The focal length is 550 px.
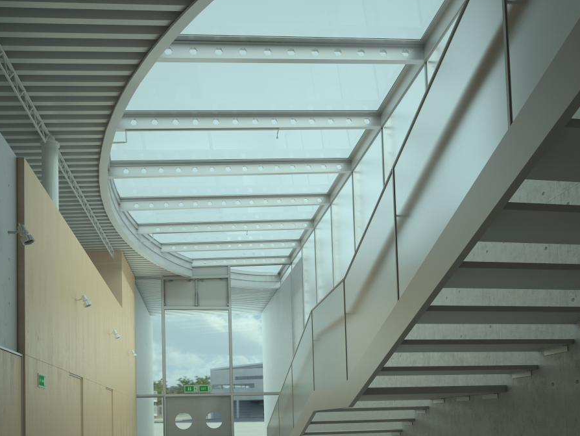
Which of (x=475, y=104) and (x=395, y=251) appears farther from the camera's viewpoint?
(x=395, y=251)

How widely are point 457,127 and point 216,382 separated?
14039 mm

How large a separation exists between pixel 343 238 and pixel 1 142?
7.09 metres

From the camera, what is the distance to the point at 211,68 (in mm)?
8169

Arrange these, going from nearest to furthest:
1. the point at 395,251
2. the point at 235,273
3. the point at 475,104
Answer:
the point at 475,104
the point at 395,251
the point at 235,273

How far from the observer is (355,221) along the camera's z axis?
10876 mm

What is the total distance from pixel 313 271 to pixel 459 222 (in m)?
11.3

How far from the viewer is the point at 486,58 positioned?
3069mm

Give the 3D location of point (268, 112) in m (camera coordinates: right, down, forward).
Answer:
(-0.32, -1.52, 9.36)

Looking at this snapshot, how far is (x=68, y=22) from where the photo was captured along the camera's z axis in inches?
247

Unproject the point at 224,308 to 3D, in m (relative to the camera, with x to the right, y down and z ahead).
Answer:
(-1.98, 2.64, 16.76)

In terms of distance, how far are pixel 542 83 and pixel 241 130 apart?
7.58 metres

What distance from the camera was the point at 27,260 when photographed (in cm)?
597

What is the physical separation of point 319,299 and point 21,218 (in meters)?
8.50

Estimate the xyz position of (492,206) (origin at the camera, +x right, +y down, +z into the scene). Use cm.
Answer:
(97, -5, 278)

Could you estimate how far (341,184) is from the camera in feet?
39.2

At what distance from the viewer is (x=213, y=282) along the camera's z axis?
17.1 metres

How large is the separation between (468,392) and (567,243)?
7.14ft

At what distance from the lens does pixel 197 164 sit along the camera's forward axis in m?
10.8

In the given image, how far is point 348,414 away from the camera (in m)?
10.3

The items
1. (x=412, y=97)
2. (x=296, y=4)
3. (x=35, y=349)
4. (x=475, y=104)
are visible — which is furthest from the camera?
(x=412, y=97)

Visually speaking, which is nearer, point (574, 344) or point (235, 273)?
point (574, 344)

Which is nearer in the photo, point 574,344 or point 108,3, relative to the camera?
point 574,344
